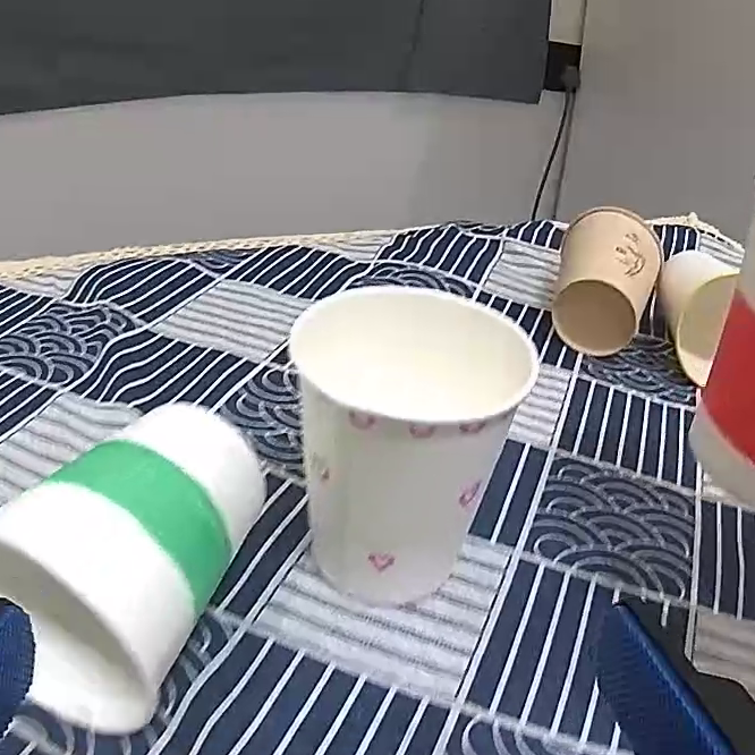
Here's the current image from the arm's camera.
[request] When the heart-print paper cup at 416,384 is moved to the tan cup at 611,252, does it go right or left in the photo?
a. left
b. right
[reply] b
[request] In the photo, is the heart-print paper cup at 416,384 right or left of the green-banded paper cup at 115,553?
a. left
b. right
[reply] b
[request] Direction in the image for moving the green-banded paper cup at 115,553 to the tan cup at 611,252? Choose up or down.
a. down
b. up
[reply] b
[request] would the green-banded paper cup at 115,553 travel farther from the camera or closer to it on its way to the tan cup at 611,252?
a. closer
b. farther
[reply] b
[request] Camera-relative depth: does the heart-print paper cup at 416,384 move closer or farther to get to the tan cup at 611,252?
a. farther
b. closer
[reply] a
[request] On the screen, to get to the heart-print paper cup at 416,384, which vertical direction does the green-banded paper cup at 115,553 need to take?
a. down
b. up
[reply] b
